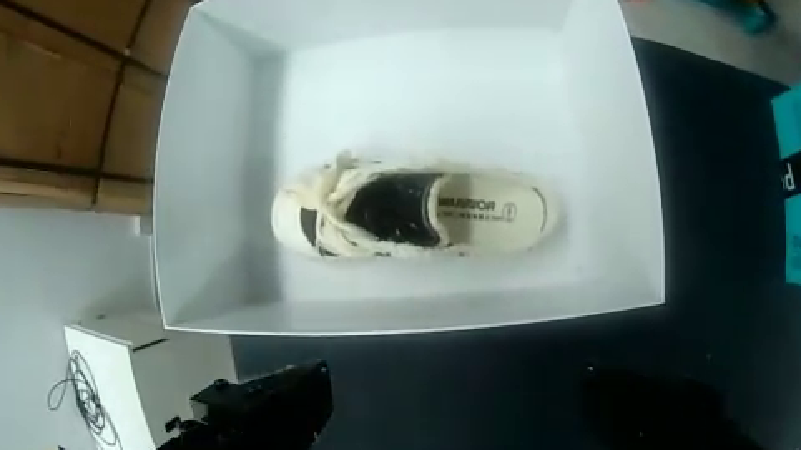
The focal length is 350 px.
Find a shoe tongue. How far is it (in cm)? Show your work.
Location: (394, 206)
Opposite edges: (395, 173), (395, 243)
Apparent size = 243 − 173 = 70 px
Physical size ≈ 5.6 cm
Depth = focal length × physical size / apparent size = 350 × 5.6 / 70 = 28.0 cm
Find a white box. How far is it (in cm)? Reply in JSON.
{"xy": [482, 53], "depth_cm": 33.9}
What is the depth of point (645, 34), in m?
1.108
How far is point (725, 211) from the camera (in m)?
0.343
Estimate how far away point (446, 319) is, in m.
0.233
